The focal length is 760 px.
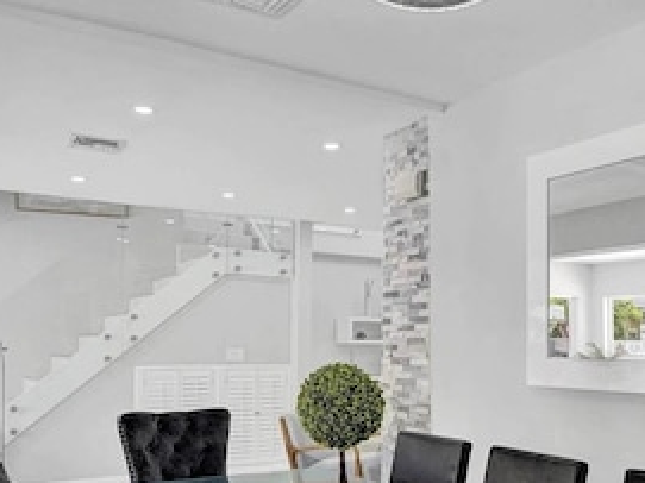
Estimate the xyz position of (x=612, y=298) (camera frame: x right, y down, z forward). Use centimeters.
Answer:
(120, 24, 302)

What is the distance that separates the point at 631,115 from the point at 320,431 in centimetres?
179

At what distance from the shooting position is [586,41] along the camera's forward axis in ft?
10.6

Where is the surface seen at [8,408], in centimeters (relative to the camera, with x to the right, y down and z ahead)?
(-285, 156, 730)

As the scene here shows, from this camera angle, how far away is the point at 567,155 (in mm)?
3292

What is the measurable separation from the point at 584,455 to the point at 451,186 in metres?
1.67

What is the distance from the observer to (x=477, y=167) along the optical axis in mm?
3966

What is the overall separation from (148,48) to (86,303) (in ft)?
15.6

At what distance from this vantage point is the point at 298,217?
7.86 metres

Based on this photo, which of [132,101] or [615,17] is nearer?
[615,17]

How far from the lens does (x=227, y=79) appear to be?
3.99 metres

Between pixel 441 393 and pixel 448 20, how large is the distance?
195cm

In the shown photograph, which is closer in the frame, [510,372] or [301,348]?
[510,372]

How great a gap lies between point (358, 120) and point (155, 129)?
126 cm

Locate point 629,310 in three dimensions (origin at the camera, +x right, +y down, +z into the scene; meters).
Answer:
(1.24, 0.28, 2.94)

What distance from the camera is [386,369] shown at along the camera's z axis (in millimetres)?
4678

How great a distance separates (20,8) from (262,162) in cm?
252

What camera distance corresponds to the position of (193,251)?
8.45m

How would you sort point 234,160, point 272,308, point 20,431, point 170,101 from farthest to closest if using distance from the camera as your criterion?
point 272,308, point 20,431, point 234,160, point 170,101

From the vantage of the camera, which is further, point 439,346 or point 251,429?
point 251,429

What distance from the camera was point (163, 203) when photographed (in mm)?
7209

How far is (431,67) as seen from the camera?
12.0 ft

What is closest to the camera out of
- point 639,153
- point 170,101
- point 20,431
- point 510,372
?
point 639,153
